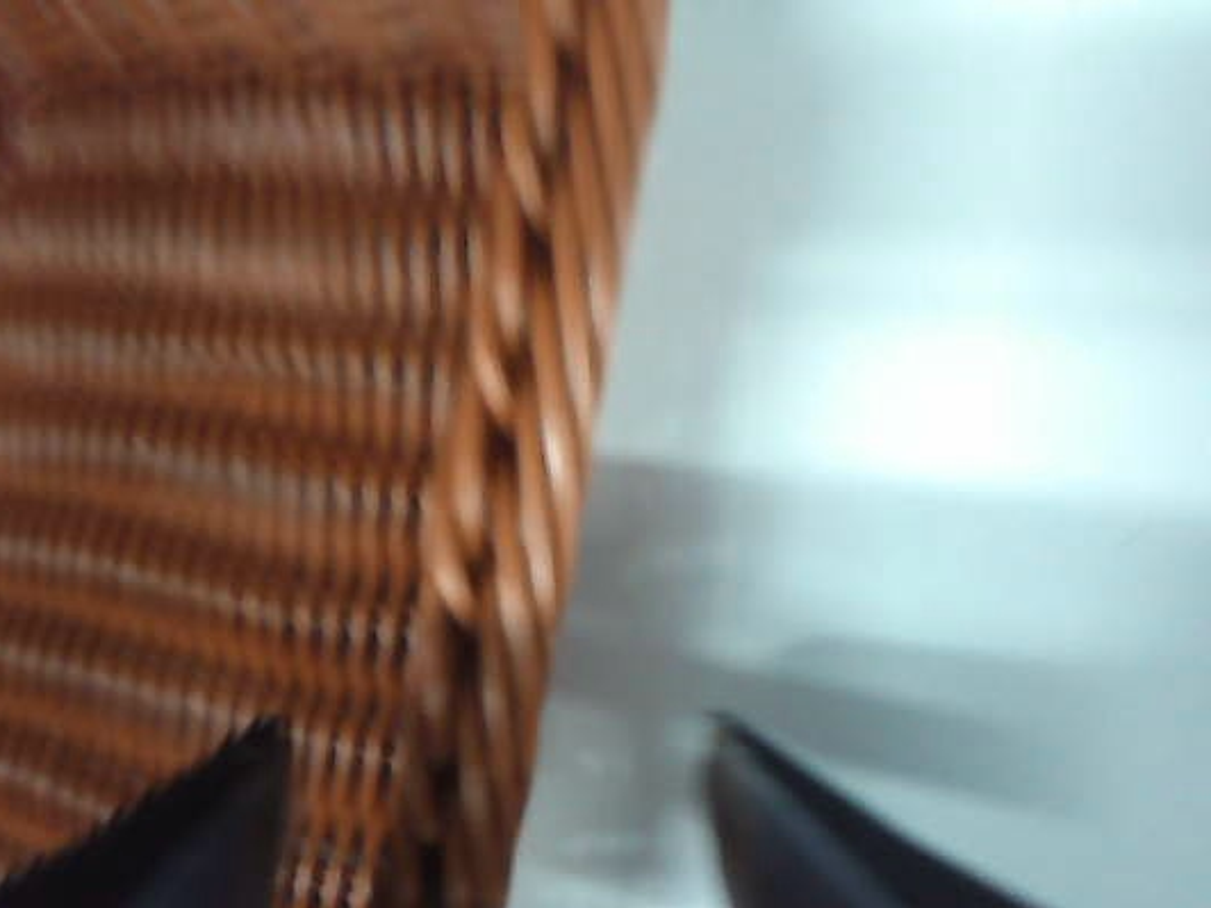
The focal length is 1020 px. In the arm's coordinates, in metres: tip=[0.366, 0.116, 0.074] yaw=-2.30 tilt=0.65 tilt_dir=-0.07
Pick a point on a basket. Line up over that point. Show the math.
Basket: at (187, 319)
Going straight down, the gripper lands at: (509, 789)
Gap right in the picture ≈ -0.085 m
Gap up in the picture ≈ 0.082 m
Picture right, in the arm's axes = (cos(yaw), sin(yaw)) = (cos(-2.30), sin(-2.30)) = (-0.666, -0.746)
Picture up, in the arm's axes = (-sin(yaw), cos(yaw)) = (0.746, -0.666)
Move = gap right × picture right + gap up × picture up = -0.085 × (-0.666, -0.746) + 0.082 × (0.746, -0.666) = (0.118, 0.009) m
Goal = tip + move = (0.366, 0.116) + (0.118, 0.009) = (0.484, 0.125) m
Length of the move = √(0.118² + 0.009²) = 0.118 m
Already lined up (within 0.02 m)? 0.118 ≥ 0.02, so no
